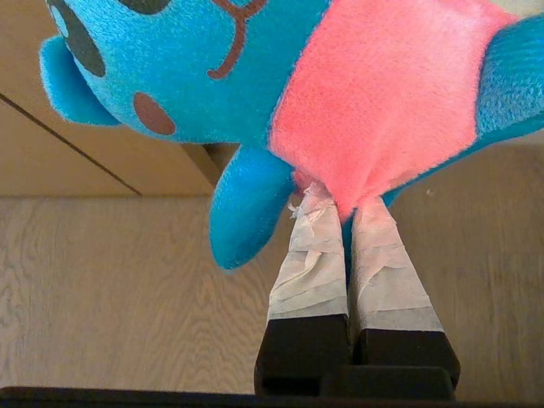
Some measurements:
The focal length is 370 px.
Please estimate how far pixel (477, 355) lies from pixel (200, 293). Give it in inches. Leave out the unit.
18.9
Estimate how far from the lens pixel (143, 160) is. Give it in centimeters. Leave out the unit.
55.8
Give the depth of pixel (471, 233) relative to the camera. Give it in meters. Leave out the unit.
0.636
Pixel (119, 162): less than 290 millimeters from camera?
Nope.
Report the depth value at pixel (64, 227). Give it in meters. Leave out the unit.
0.733
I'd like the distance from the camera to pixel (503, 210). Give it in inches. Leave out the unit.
25.2
